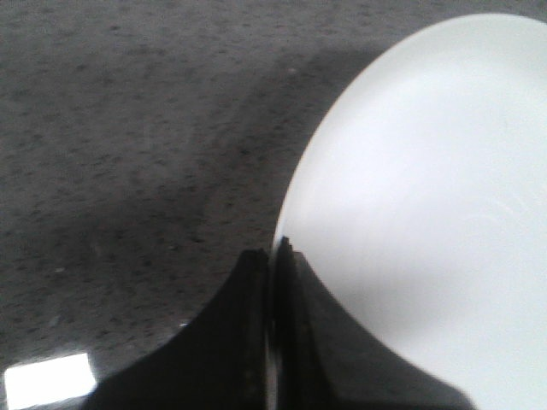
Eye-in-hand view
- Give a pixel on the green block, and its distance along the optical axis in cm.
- I don't see any green block in this image.
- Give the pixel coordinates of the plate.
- (427, 213)
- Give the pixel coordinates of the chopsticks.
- I'd need a view that shows the chopsticks, and this one doesn't.
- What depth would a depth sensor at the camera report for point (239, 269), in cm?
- around 11 centimeters
